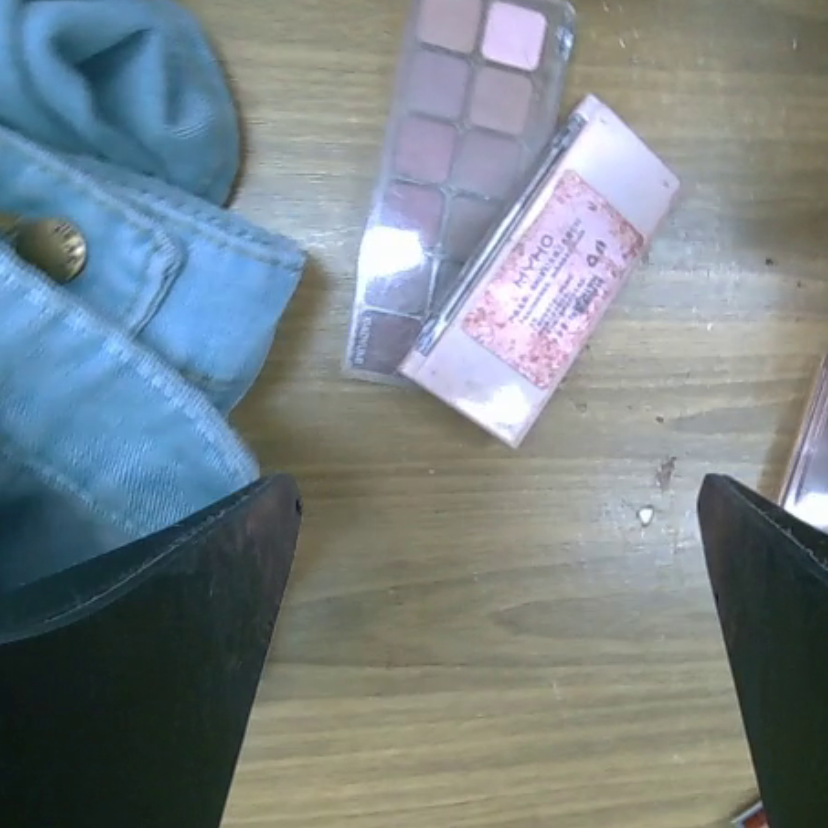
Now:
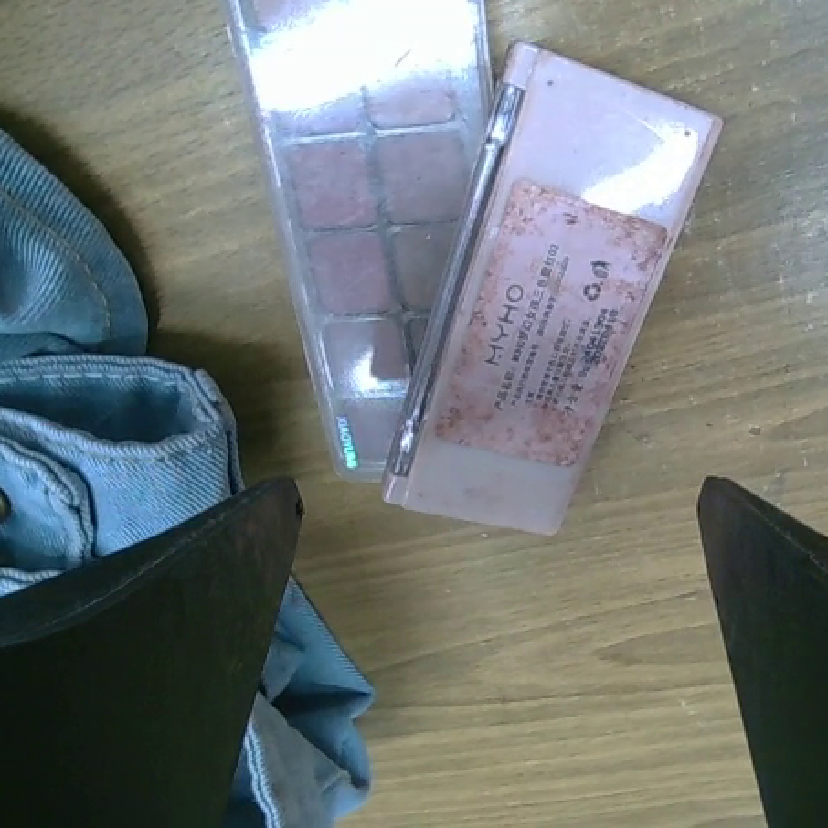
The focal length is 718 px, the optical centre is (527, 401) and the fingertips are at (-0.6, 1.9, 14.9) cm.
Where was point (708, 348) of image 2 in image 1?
[640, 345]
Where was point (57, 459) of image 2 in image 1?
[173, 231]
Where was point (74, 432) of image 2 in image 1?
[193, 217]
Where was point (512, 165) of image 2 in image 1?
[568, 159]
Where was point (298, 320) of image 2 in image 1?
[367, 229]
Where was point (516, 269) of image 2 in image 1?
[552, 225]
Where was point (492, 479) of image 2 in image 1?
[488, 379]
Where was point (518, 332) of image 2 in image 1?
[540, 269]
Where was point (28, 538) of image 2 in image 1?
[87, 301]
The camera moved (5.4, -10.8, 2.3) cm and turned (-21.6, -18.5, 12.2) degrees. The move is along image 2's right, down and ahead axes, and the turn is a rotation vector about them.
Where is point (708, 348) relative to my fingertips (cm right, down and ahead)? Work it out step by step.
In image 1: (640, 345)
Lens distortion: small
Without the rotation = (640, 345) rotated by (21.6, 18.5, -12.2) degrees = (880, -35)
Disparity in y = -35 - 348 = -383 px
Pixels from centre = -35 - 401 = -436 px
Depth = (focal length · move down - pixels from centre · move ahead) / disparity = (718 · (-10.8) - (-436) · 2.3) / (-383) = (-7754.4 - (-1002.8)) / (-383) = -6751.6 / (-383) = 17.6 cm
Right of the camera = (x - centre x) · depth / focal length = (708 - 527) · 17.6 / 718 = 4.4 cm
Down from the camera = (y - centre y) · depth / focal length = (348 - 401) · 17.6 / 718 = -1.3 cm
Offset = (right, down, depth) - fingertips = (4.4, -1.3, 17.6) - (-0.6, 1.9, 14.9) = (5.0, -3.2, 2.7) cm
Between the fingers? no
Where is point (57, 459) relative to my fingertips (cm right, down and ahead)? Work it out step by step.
In image 1: (173, 231)
Lens distortion: small
Without the rotation = (173, 231) rotated by (21.6, 18.5, -12.2) degrees = (342, 5)
Disparity in y = 5 - 459 = -454 px
Pixels from centre = 5 - 401 = -396 px
Depth = (focal length · move down - pixels from centre · move ahead) / disparity = (718 · (-10.8) - (-396) · 2.3) / (-454) = (-7754.4 - (-910.8)) / (-454) = -6843.6 / (-454) = 15.1 cm
Right of the camera = (x - centre x) · depth / focal length = (57 - 527) · 15.1 / 718 = -9.9 cm
Down from the camera = (y - centre y) · depth / focal length = (459 - 401) · 15.1 / 718 = 1.2 cm
Offset = (right, down, depth) - fingertips = (-9.9, 1.2, 15.1) - (-0.6, 1.9, 14.9) = (-9.3, -0.7, 0.2) cm
Between the fingers? no
